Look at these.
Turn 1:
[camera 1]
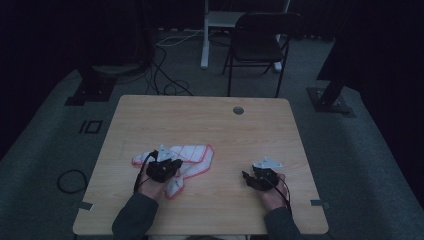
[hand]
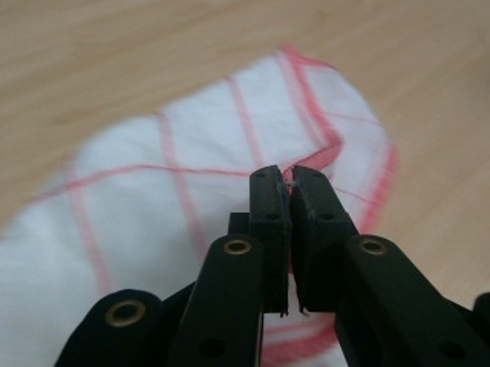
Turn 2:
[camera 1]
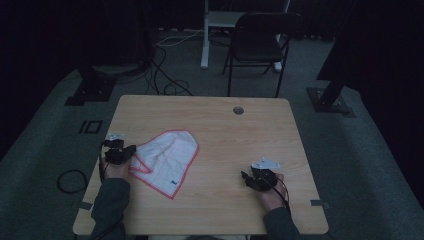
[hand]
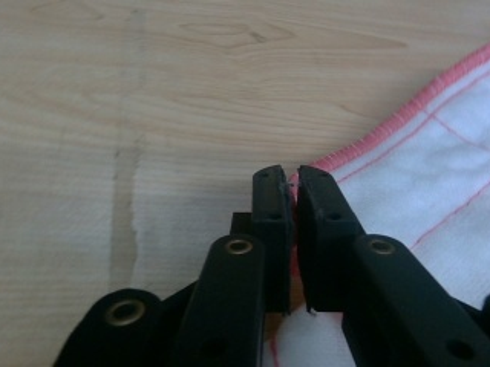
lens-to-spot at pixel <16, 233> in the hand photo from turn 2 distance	0.114 m.
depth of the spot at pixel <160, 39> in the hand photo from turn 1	0.240 m.
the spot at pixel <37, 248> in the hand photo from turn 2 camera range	0.112 m.
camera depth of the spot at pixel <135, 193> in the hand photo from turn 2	0.126 m.
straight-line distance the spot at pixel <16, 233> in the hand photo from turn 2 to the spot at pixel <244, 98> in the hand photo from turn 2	0.104 m.
